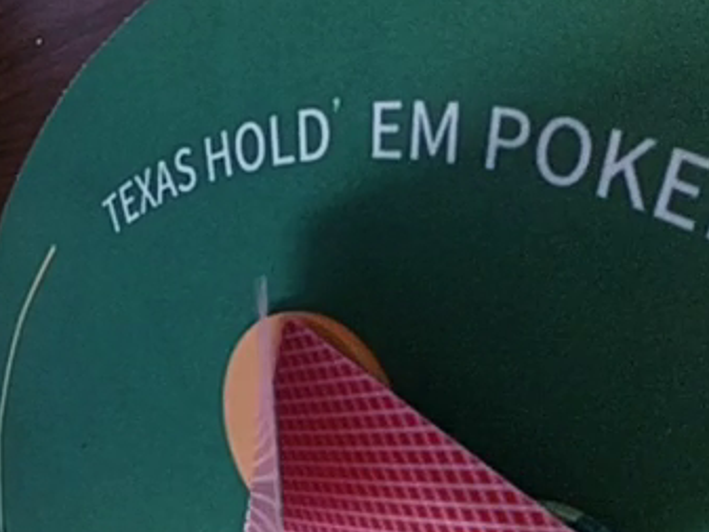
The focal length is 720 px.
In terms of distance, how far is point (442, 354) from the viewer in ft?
0.40

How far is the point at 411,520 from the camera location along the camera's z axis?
11.6 cm

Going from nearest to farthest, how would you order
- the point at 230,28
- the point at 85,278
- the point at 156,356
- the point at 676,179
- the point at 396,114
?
the point at 676,179, the point at 396,114, the point at 230,28, the point at 156,356, the point at 85,278

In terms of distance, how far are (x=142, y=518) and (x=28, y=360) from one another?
0.270 feet

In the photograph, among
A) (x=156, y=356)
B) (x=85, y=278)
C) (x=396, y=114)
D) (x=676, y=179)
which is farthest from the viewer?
(x=85, y=278)

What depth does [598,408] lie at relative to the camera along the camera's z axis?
0.10 m

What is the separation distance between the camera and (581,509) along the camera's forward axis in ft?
0.35

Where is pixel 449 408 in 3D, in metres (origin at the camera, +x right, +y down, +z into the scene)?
(0.017, 0.025, 0.123)

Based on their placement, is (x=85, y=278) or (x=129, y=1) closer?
(x=129, y=1)

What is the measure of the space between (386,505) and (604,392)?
0.04 meters

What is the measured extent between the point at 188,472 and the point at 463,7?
5.16 inches

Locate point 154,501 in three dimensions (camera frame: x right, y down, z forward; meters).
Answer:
(-0.056, 0.067, 0.189)

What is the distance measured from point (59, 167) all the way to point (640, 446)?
0.600 ft

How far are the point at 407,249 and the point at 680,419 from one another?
0.182 feet

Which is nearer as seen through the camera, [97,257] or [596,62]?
[596,62]

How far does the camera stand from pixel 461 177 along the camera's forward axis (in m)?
0.12

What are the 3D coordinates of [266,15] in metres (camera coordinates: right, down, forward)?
(-0.018, -0.053, 0.145)

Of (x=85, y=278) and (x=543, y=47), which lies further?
(x=85, y=278)

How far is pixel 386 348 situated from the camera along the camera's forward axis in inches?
5.17

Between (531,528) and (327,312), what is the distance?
0.197 feet

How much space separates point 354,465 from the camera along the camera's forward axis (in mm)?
125

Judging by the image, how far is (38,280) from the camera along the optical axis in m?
0.23

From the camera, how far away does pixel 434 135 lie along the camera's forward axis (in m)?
0.12
